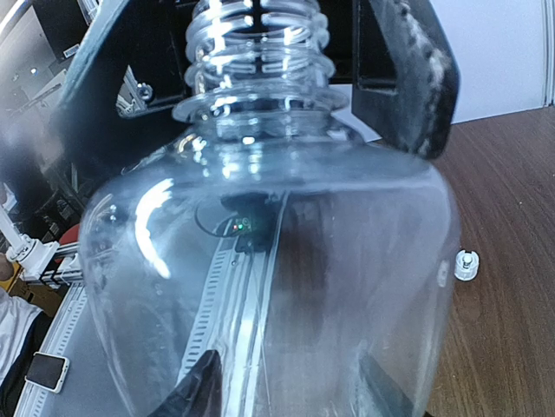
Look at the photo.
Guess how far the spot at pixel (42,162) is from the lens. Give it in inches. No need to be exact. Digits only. 95
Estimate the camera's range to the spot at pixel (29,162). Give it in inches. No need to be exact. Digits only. 88
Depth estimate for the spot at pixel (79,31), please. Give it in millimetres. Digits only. 556
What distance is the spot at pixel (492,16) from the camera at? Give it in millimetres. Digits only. 436
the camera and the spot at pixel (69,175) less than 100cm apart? nope
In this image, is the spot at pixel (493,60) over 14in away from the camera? yep
